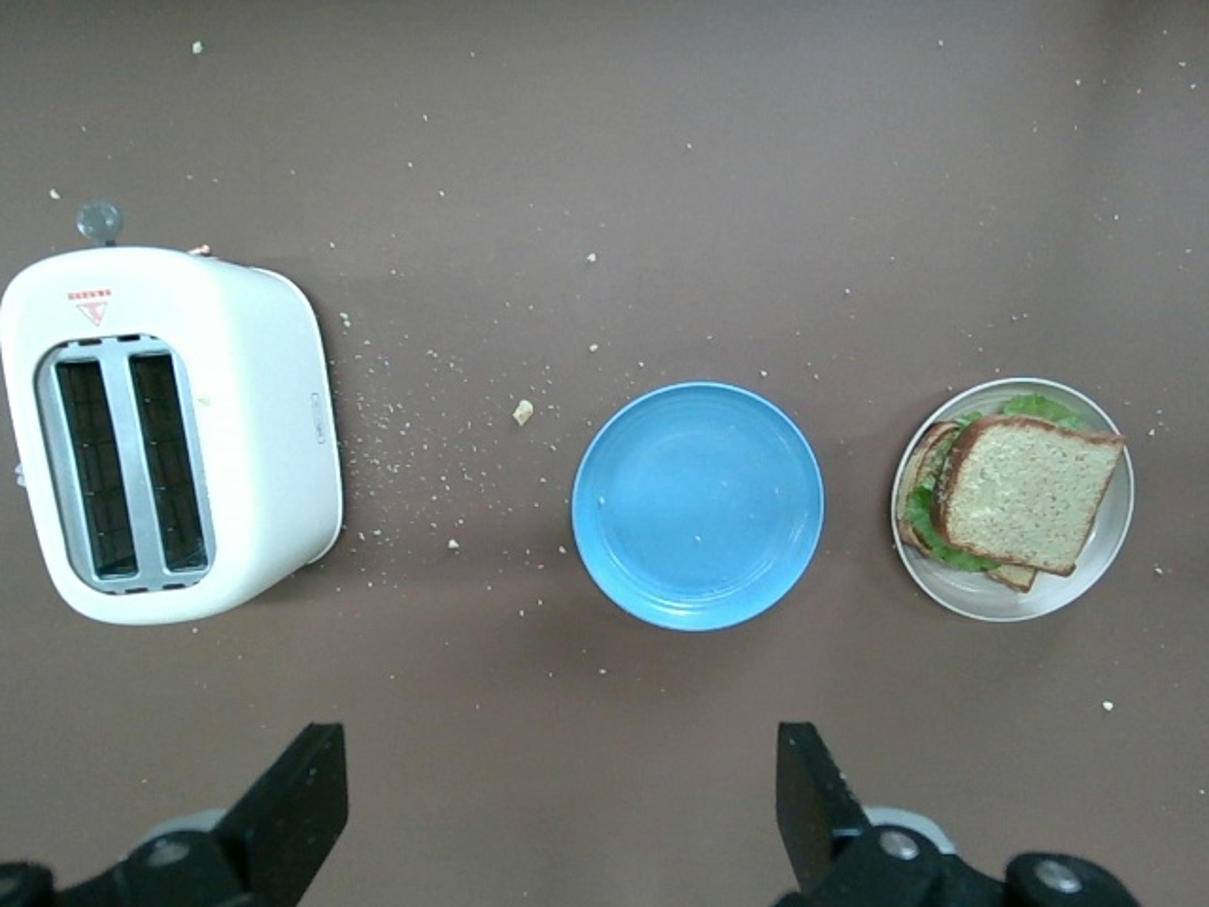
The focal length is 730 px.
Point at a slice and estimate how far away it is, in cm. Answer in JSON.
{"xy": [1022, 482], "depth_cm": 52.8}
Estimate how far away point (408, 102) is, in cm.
54.9
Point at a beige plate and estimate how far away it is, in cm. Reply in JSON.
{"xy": [968, 594], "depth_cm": 59.9}
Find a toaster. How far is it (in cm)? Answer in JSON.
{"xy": [165, 373], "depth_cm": 42.2}
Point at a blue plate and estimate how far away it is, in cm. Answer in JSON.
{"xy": [699, 482], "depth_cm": 58.6}
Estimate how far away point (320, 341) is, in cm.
56.8
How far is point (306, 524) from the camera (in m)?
0.503
